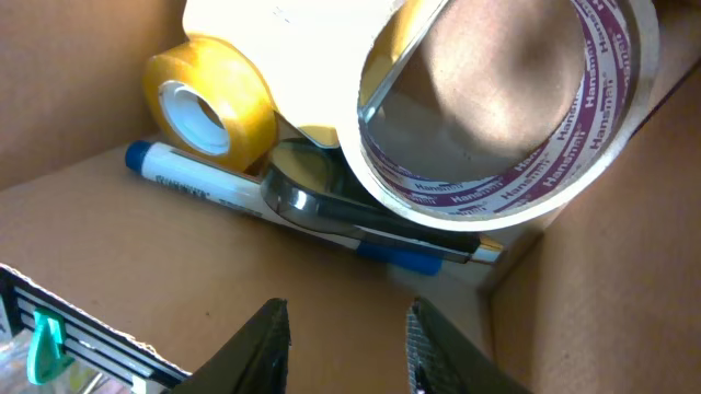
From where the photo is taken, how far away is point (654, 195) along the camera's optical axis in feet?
0.334

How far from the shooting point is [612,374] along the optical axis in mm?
93

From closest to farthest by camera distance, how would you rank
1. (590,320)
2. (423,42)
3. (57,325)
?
(590,320), (423,42), (57,325)

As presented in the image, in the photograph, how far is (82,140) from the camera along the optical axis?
0.448ft

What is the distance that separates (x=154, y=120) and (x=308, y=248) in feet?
0.307

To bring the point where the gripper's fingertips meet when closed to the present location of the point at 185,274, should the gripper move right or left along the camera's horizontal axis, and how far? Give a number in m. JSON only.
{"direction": "left", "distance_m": 0.054}

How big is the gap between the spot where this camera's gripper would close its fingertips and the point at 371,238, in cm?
4.6

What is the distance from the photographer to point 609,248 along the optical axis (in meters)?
0.111

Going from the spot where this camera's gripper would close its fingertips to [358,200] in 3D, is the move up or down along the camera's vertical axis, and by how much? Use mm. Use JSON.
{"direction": "up", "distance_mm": 33}

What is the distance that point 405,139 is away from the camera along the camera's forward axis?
5.82 inches

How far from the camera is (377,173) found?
0.377 feet

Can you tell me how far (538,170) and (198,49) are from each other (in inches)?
5.30

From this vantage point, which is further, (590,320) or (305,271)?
(305,271)

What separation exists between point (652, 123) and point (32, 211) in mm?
206

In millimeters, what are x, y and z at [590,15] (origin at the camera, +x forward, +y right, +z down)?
(108, 75, -55)

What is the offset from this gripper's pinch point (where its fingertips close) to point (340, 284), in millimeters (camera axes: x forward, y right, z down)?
(45, -3, 0)

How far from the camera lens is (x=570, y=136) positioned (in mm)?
120

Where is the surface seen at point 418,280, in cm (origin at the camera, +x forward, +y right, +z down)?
(15.7, 3.2, 3.8)

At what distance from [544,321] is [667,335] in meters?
0.046

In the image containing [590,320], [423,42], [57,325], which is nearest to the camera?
[590,320]

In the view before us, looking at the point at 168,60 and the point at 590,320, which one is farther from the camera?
the point at 168,60

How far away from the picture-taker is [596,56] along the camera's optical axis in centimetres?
11.1

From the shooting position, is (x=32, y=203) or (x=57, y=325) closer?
(x=32, y=203)

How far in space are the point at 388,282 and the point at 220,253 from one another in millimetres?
68

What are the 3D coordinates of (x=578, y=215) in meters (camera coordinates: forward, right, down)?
(0.132, 0.087, 0.007)

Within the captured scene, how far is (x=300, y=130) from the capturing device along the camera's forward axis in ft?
0.486

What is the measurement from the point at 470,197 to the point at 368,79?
5.7 cm
